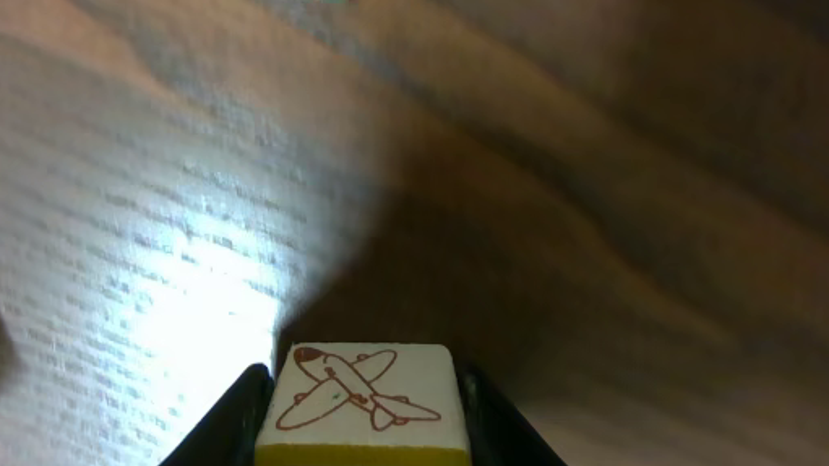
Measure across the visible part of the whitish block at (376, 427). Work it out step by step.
Physical size: about 2.9 cm
Edges: (263, 427), (464, 427)
Size in the image = 464 - 263 = 201 px
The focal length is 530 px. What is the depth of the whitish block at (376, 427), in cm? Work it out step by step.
Depth = focal length * physical size / size in the image = 530 * 2.9 / 201 = 7.6 cm
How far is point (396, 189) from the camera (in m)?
0.092
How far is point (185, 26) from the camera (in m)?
0.090
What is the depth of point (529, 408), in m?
0.099
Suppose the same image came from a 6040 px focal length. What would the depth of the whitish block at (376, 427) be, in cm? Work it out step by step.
Depth = focal length * physical size / size in the image = 6040 * 2.9 / 201 = 87.1 cm
